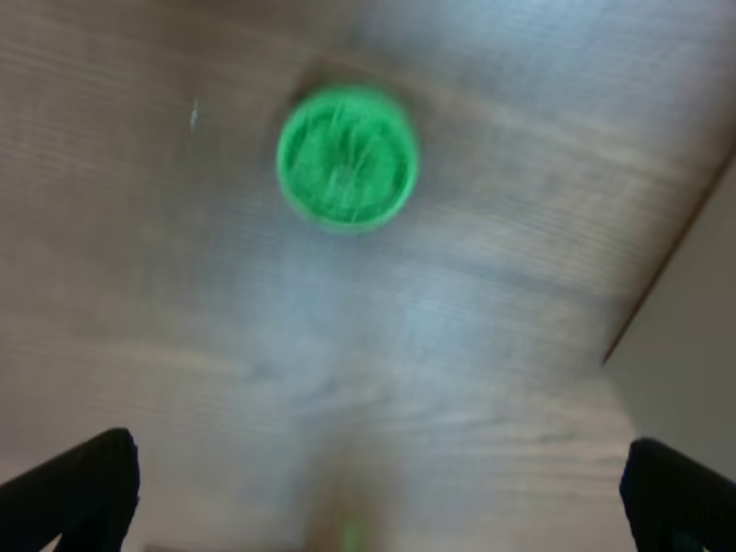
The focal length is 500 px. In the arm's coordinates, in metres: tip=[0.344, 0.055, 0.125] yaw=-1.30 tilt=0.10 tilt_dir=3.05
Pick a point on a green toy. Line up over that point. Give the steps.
Green toy: pixel (348, 152)
Going straight down, the gripper lands at: (392, 217)
Gap right in the picture ~ -0.016 m
Gap up in the picture ~ 0.024 m
Picture right, in the arm's axes = (cos(yaw), sin(yaw)) = (cos(-1.30), sin(-1.30)) = (0.267, -0.964)
Picture up, in the arm's axes = (-sin(yaw), cos(yaw)) = (0.964, 0.267)
Move = gap right * picture right + gap up * picture up = -0.016 * (0.267, -0.964) + 0.024 * (0.964, 0.267) = (0.019, 0.022) m
Goal = tip + move = (0.344, 0.055) + (0.019, 0.022) = (0.363, 0.077) m
Distance to move = sqrt(0.019**2 + 0.022**2) = 0.029 m
Lined up before moving (within 0.02 m)? 0.029 >= 0.02, so no
